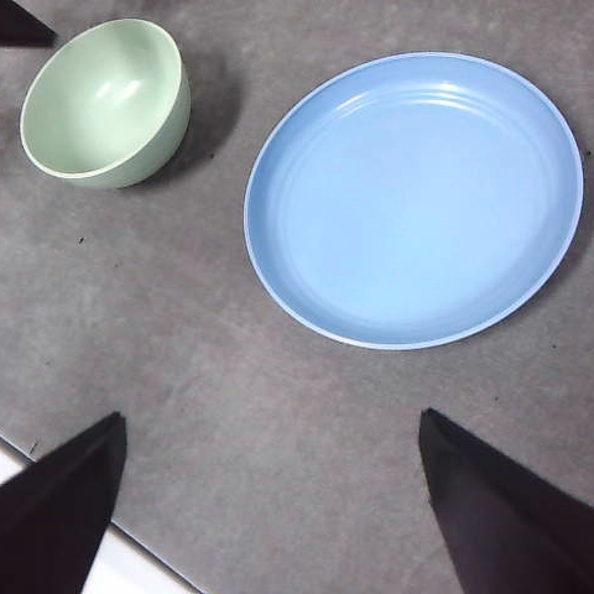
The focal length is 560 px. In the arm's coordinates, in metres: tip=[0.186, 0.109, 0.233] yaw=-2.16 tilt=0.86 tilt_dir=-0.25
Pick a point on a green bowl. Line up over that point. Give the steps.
Green bowl: pixel (107, 105)
Where the gripper would land: (410, 500)
Gap right in the image ≈ -0.211 m
Gap up in the image ≈ 0.307 m
Image right, in the arm's axes = (cos(yaw), sin(yaw)) = (cos(-2.16), sin(-2.16)) = (-0.556, -0.831)
Image up, in the arm's axes = (-sin(yaw), cos(yaw)) = (0.831, -0.556)
Move = gap right × image right + gap up × image up = -0.211 × (-0.556, -0.831) + 0.307 × (0.831, -0.556) = (0.372, 0.005) m
Goal = tip + move = (0.186, 0.109) + (0.372, 0.005) = (0.558, 0.114) m
Length of the move = √(0.372² + 0.005²) = 0.372 m
Lined up to begin with (within 0.02 m)? 0.372 ≥ 0.02, so no
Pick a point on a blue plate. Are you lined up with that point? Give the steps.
Blue plate: pixel (415, 191)
Where the gripper would land: (410, 500)
Gap right in the image ≈ 0.023 m
Gap up in the image ≈ 0.186 m
Image right, in the arm's axes = (cos(yaw), sin(yaw)) = (cos(-2.16), sin(-2.16)) = (-0.556, -0.831)
Image up, in the arm's axes = (-sin(yaw), cos(yaw)) = (0.831, -0.556)
Move = gap right × image right + gap up × image up = 0.023 × (-0.556, -0.831) + 0.186 × (0.831, -0.556) = (0.142, -0.123) m
Goal = tip + move = (0.186, 0.109) + (0.142, -0.123) = (0.328, -0.014) m
Length of the move = √(0.142² + (-0.123)²) = 0.188 m
Lined up (within 0.02 m)? 0.188 ≥ 0.02, so no
